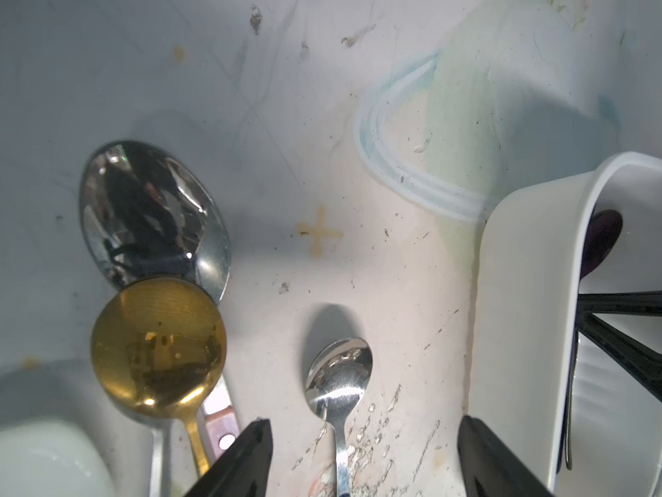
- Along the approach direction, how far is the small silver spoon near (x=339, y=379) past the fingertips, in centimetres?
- approximately 2.8 cm
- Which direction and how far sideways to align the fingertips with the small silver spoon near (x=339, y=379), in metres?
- left 0.012 m
